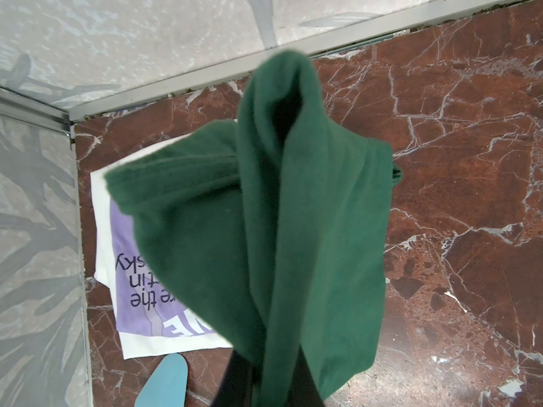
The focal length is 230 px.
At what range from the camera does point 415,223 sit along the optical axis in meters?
0.259

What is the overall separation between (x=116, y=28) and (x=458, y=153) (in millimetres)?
407

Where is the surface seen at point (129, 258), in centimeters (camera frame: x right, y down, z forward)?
(-17.4, 6.3, 27.8)

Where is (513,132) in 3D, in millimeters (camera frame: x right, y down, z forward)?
(253, -69, 240)

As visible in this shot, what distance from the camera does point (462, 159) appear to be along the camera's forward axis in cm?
25.0

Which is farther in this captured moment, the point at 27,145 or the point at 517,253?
the point at 27,145

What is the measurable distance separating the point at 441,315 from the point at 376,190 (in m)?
0.152

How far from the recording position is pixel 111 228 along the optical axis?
280 mm

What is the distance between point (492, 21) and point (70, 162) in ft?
2.147

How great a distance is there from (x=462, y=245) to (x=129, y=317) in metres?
0.384

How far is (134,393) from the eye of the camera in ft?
1.101

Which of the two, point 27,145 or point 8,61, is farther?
point 27,145

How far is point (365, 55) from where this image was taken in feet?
0.895

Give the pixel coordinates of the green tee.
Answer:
(261,229)

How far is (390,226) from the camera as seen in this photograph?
0.265 m

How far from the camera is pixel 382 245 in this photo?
23.3 cm

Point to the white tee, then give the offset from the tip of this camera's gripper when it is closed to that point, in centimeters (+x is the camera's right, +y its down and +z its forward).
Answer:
[106,218], offset (-22.1, -3.2, 21.0)

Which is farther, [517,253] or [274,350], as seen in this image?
[517,253]

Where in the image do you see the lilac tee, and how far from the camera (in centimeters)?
(134, 267), 27.8 centimeters

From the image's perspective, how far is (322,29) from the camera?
0.975ft
